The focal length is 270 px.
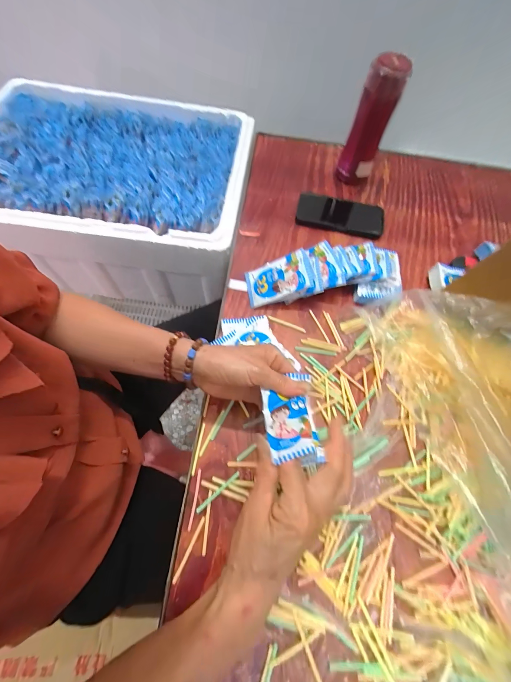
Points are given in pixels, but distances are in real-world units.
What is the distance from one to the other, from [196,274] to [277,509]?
45.6 cm

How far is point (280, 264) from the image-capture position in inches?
17.33

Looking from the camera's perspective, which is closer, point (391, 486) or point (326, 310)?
point (391, 486)

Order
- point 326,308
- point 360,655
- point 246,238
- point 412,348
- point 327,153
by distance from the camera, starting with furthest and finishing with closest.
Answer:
point 327,153
point 246,238
point 326,308
point 412,348
point 360,655

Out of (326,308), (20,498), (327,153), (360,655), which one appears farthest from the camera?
(327,153)

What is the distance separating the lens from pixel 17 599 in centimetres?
27.1

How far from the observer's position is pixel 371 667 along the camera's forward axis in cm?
26.4

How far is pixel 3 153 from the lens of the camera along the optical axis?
1.821 feet

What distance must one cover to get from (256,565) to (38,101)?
971mm

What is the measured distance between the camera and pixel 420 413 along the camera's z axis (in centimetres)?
36.8

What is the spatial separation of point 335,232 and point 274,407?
0.388 meters

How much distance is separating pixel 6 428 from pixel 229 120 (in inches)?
29.27

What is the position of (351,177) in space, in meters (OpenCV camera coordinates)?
(0.200, -0.341, 0.568)

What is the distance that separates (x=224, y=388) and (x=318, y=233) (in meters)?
0.380

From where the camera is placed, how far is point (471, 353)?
352mm

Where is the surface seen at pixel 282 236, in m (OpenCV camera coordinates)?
(0.051, -0.196, 0.510)

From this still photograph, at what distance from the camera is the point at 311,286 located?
1.342ft

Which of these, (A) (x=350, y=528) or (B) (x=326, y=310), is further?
(B) (x=326, y=310)

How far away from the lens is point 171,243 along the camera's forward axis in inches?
18.85

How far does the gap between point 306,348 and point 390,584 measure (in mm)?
285

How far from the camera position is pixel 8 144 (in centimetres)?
56.6

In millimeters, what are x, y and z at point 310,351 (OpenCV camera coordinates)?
(83, 17, 411)

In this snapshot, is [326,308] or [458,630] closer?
[458,630]
